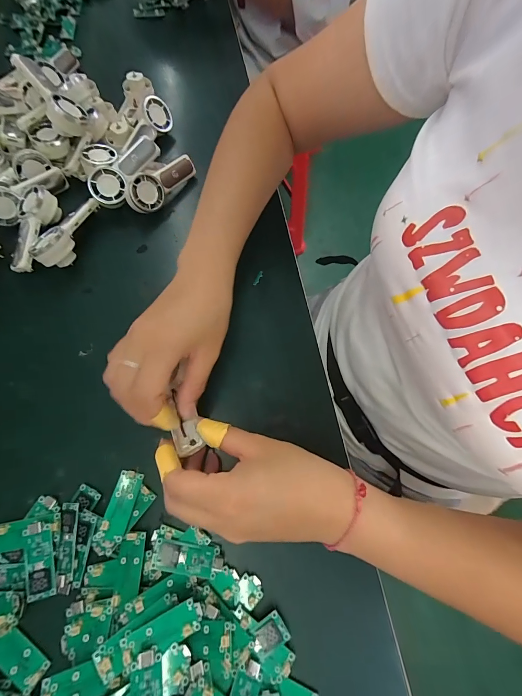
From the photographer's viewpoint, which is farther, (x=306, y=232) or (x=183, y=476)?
(x=306, y=232)

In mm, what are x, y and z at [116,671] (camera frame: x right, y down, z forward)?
(-89, 197, 199)

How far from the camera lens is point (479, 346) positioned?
16.5 centimetres

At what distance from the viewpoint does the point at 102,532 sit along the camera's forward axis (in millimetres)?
231

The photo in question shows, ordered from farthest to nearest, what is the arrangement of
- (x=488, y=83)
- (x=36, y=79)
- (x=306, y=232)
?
(x=306, y=232)
(x=36, y=79)
(x=488, y=83)

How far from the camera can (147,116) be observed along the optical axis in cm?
36.6

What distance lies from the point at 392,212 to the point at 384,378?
152 mm

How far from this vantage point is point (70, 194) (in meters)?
0.355

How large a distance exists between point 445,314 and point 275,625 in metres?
0.234

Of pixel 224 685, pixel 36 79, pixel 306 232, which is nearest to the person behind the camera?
pixel 224 685

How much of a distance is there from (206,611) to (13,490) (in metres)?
0.179

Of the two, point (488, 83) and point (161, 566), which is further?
point (161, 566)

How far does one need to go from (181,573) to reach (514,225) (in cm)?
29.6

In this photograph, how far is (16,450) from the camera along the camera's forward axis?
0.888ft

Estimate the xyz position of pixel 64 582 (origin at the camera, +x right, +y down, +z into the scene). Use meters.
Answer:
(-0.137, 0.161, 0.220)

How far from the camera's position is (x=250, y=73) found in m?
0.609

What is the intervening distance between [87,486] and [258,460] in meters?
0.148

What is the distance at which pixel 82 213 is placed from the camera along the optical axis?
0.319 meters

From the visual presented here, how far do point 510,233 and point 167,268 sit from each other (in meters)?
0.287

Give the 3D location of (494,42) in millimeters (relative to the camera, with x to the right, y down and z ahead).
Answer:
(118, -156, 154)

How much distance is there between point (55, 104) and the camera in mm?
308

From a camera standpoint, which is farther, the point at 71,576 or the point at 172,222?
the point at 172,222

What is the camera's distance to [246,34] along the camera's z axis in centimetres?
57.4
